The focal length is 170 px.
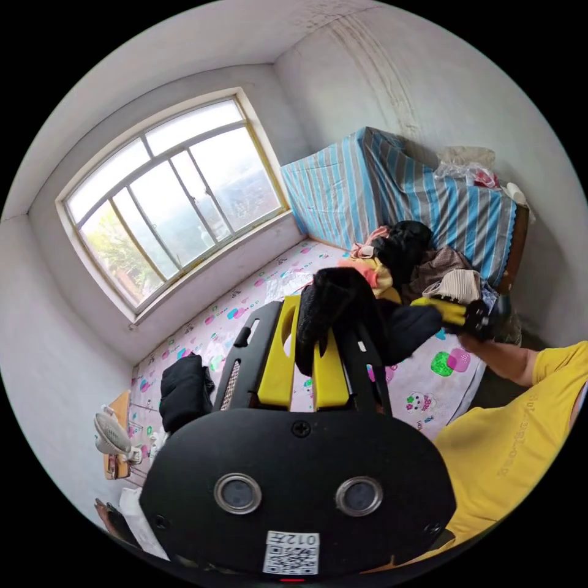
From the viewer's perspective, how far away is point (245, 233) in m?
2.00

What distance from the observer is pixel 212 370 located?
1181 millimetres

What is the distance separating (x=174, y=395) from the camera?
86.8 centimetres

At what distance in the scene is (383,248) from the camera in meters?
0.87

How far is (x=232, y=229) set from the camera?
6.416 ft

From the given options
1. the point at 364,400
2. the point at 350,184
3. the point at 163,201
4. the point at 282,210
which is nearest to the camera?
the point at 364,400

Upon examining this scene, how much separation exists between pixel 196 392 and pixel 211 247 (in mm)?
1683

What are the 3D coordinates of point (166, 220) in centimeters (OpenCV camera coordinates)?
(-153.0, -92.4, 153.7)

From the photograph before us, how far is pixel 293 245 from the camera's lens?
219.5 centimetres

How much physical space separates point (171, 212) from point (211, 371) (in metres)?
1.78

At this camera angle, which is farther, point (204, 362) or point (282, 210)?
point (282, 210)

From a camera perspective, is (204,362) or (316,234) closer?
(204,362)

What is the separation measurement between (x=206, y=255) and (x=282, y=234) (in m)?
0.99

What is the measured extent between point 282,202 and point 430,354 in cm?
218.3

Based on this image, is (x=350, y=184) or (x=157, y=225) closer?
(x=350, y=184)

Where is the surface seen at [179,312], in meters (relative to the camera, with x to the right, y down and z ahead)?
(-1.479, 0.157, 1.859)

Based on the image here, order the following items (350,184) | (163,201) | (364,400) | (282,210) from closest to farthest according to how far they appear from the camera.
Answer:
1. (364,400)
2. (350,184)
3. (163,201)
4. (282,210)

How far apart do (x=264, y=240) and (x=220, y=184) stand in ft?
2.90

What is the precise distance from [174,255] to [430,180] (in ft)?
8.32

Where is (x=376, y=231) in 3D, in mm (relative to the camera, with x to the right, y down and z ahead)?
(540, -470, 1054)

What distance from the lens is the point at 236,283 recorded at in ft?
6.81

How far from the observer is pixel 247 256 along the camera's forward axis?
199.0 cm

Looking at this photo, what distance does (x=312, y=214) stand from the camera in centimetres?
164.1
